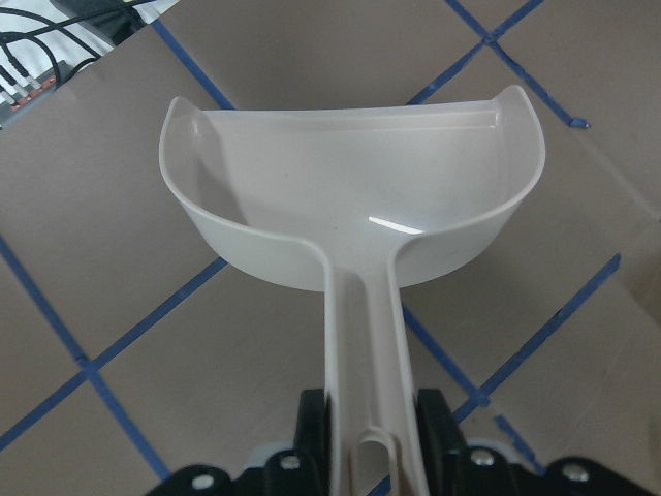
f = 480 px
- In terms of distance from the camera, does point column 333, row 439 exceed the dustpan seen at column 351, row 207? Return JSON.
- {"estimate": false}
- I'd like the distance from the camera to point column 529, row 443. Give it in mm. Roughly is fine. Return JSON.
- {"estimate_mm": 412}
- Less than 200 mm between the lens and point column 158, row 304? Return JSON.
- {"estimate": false}
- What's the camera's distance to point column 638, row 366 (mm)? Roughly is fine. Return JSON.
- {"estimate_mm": 425}
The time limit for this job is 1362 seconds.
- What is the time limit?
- 1362 seconds
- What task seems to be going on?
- Holding a scoop over the floor
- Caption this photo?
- A gripper holds a white plastic scoop above a tan surface marked with blue tape.
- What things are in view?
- A white scoop with a handle, dark gripper fingers, a tan surface with blue tape lines, and some black cables.
